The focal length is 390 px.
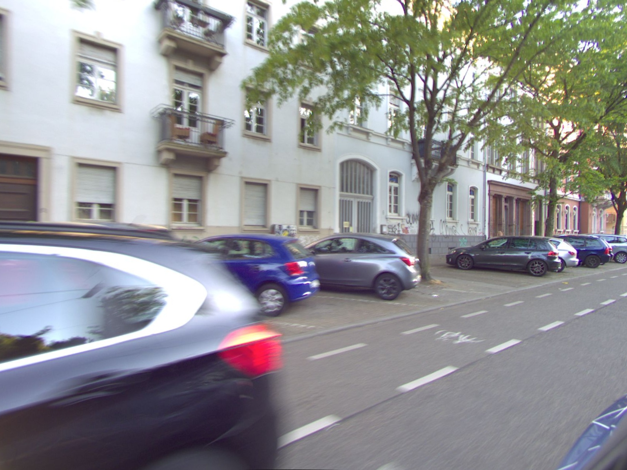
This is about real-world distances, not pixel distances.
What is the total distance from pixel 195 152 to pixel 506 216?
2402cm

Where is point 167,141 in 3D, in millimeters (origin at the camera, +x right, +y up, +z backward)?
(-4320, 2671, -11251)

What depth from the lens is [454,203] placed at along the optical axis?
22.9 meters

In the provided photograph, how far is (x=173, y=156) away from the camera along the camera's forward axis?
36.4ft

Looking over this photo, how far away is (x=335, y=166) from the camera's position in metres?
15.9

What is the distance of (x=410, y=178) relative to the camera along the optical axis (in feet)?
64.0

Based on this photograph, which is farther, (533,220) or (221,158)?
(533,220)

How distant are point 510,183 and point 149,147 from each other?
24.2 metres

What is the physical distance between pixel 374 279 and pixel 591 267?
15.6 m

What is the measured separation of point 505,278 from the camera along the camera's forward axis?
13738 mm

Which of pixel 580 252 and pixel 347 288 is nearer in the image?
pixel 347 288

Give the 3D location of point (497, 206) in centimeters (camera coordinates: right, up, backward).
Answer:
(1244, 183, -2700)

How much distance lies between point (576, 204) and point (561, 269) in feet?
83.3

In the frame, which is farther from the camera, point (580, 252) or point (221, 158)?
point (580, 252)

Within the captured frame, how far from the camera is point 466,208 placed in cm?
2339

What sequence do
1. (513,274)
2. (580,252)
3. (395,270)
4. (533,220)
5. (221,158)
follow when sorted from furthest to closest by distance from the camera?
(533,220), (580,252), (513,274), (221,158), (395,270)

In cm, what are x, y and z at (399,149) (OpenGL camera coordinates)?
(409, 394, -1886)

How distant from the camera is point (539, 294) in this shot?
10.8 m

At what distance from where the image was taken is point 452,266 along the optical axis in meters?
17.1

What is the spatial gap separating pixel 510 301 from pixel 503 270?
7.40m

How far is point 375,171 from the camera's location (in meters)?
17.8

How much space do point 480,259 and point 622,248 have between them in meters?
13.7

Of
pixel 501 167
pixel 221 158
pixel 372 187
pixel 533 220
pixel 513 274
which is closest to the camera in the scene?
pixel 221 158
